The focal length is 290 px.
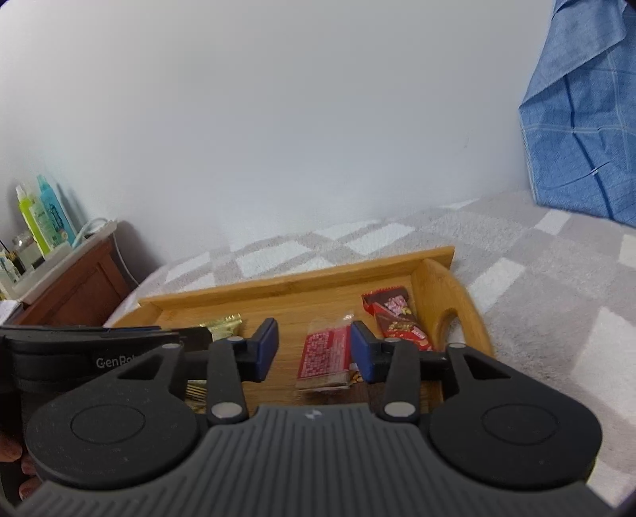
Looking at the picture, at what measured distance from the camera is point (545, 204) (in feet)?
1.025

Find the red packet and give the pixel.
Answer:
[324, 354]

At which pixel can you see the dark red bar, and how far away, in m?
[398,318], 0.193 m

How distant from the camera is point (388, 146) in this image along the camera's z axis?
0.427 meters

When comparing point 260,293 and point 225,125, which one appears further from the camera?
point 225,125

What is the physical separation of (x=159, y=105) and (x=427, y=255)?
498 mm

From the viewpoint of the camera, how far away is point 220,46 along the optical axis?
0.373 meters

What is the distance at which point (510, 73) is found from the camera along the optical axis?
322mm

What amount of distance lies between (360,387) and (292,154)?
1.262 feet

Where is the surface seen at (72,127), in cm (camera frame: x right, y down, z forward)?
(-55.6, -28.9, 46.7)

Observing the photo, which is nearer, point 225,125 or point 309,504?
point 309,504

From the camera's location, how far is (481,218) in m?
0.343

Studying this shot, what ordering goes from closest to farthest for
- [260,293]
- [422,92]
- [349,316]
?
1. [349,316]
2. [260,293]
3. [422,92]

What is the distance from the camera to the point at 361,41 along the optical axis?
348mm

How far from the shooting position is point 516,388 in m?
0.056

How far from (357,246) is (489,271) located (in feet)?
0.568

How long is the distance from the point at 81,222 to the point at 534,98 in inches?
39.98

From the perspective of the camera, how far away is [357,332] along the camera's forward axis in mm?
116

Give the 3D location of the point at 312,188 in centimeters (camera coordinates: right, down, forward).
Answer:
(-0.3, -10.6, 48.2)
